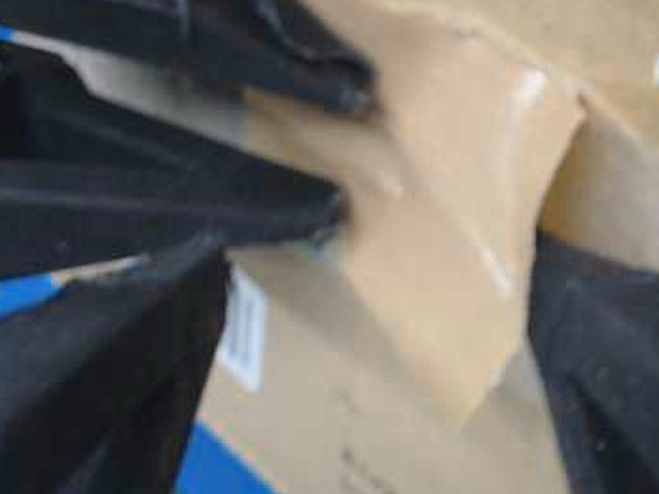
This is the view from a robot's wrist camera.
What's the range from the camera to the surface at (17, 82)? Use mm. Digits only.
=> 186
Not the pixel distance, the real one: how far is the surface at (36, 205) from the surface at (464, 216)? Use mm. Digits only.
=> 55
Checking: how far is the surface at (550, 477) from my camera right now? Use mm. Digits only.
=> 172
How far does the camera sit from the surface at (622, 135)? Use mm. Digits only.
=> 137
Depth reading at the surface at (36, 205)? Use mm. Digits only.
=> 152
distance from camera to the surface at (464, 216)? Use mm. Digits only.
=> 157
